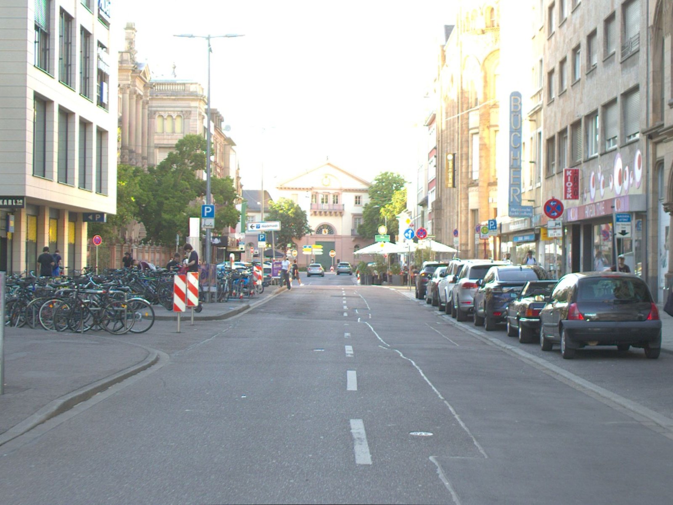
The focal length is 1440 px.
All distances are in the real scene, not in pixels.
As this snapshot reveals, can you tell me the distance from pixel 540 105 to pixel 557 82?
7357mm

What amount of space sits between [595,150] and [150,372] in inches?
1460

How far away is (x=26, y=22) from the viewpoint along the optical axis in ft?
185

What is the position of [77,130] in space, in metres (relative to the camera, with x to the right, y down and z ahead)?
(-12.03, -5.61, 66.61)

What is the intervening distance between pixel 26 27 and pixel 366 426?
45.2 m

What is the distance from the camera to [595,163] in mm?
54460

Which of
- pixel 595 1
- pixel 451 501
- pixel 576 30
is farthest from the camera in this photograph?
pixel 576 30

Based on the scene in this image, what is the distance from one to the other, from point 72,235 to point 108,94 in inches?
283

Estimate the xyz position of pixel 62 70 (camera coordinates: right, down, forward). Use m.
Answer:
(-11.74, -7.79, 61.70)

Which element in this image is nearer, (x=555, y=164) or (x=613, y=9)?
(x=613, y=9)

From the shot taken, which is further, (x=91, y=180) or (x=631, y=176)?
(x=91, y=180)

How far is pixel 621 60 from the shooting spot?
5047 cm

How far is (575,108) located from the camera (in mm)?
60313

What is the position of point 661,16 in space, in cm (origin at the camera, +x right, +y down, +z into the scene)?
(976, -704, 4342)

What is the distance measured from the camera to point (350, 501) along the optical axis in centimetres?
977

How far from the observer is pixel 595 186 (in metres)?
54.5

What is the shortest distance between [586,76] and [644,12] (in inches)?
422

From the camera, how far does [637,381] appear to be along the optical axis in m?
21.1

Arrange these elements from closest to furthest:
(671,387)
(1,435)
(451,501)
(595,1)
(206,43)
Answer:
(451,501) → (1,435) → (671,387) → (206,43) → (595,1)

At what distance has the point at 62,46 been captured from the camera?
202 feet

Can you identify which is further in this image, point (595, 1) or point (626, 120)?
point (595, 1)

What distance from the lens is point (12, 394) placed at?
1473 centimetres

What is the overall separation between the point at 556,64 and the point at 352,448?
5622 centimetres
